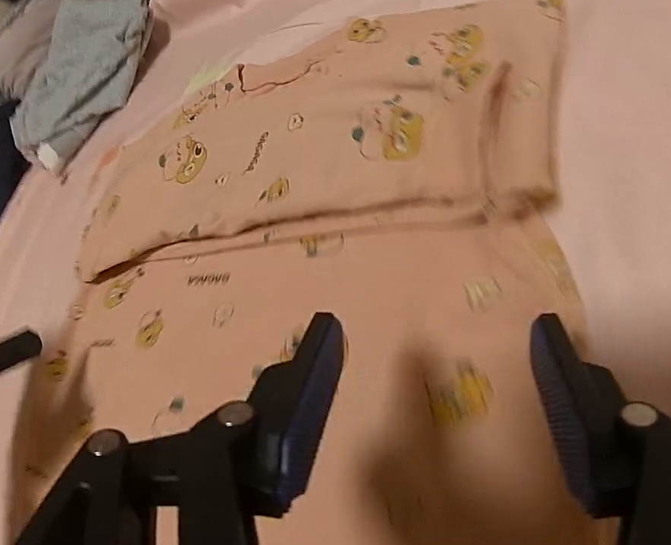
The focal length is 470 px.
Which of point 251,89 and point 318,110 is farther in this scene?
point 251,89

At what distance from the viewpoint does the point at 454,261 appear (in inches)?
7.10

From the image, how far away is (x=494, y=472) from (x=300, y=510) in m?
0.08

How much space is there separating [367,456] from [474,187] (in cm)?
11.7

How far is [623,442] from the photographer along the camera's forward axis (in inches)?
2.63

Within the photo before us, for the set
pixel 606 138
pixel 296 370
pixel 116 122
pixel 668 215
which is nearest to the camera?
pixel 296 370

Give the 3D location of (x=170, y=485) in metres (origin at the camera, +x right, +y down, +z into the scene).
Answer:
(-0.033, 0.040, 0.078)

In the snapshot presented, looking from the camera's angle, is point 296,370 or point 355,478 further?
point 355,478

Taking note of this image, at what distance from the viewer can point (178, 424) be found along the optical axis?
21.7 centimetres

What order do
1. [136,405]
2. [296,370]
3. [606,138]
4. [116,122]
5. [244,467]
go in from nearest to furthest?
[244,467]
[296,370]
[606,138]
[136,405]
[116,122]

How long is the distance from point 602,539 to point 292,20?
0.43 metres

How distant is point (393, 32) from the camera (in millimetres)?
282

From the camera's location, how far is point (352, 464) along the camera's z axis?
0.16m

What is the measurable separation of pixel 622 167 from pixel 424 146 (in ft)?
0.31

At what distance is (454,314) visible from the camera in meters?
0.17

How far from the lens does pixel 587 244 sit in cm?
15.1

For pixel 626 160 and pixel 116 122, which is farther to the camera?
pixel 116 122

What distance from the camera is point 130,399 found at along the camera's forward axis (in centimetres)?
24.5

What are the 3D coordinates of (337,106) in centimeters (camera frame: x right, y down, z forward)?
(-0.1, -9.9, 27.0)

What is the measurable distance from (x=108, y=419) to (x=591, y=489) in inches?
10.37

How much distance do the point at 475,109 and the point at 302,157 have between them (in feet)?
0.34

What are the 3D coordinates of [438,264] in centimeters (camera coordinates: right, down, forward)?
(4.1, -0.3, 18.4)

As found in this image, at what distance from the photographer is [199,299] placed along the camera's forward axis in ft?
0.83
